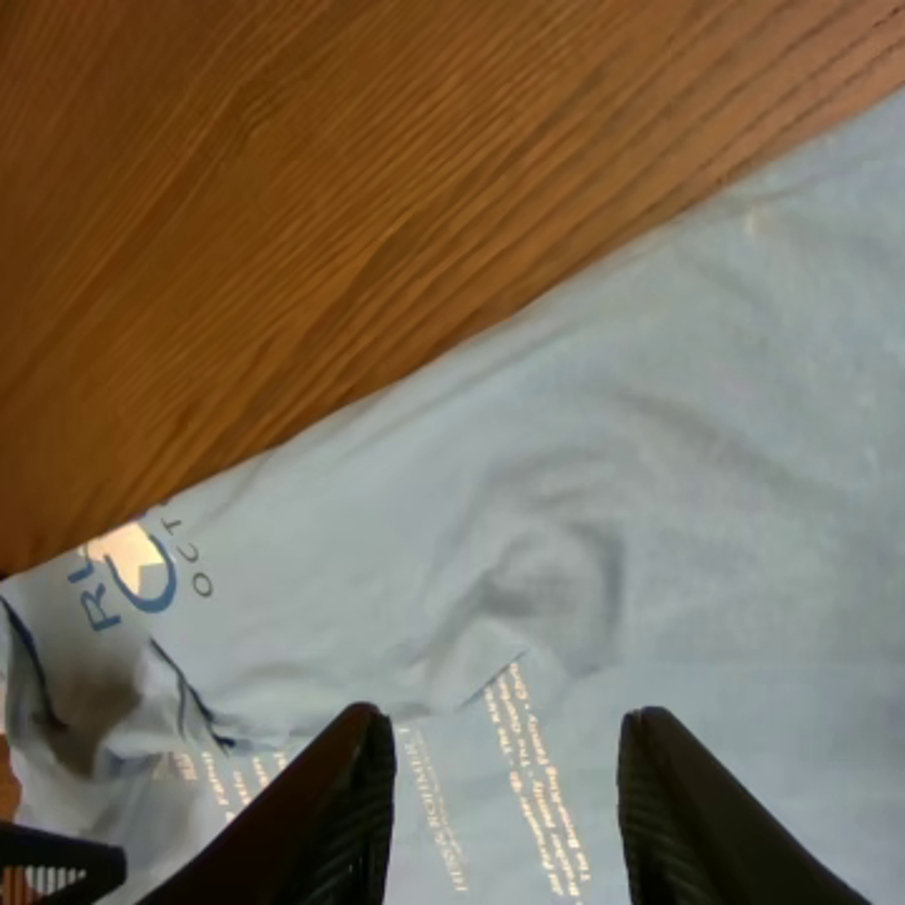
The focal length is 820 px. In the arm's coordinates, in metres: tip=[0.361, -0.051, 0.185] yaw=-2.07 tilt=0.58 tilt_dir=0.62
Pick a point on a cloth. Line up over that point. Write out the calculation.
Cloth: pixel (843, 493)
Going straight down, the gripper lands at: (815, 464)
Offset right in the picture ≈ 0.009 m
Offset up in the picture ≈ -0.009 m
Picture right, in the arm's axes = (cos(yaw), sin(yaw)) = (cos(-2.07), sin(-2.07)) = (-0.479, -0.878)
Picture up, in the arm's axes = (-sin(yaw), cos(yaw)) = (0.878, -0.479)
Move = offset right · picture right + offset up · picture up = 0.009 · (-0.479, -0.878) + (-0.009) · (0.878, -0.479) = (-0.012, -0.004) m
Goal = tip + move = (0.361, -0.051) + (-0.012, -0.004) = (0.349, -0.055) m
Length of the move = √((-0.012)² + (-0.004)²) = 0.013 m
Lined up already (within 0.02 m)? 0.013 < 0.02, so yes
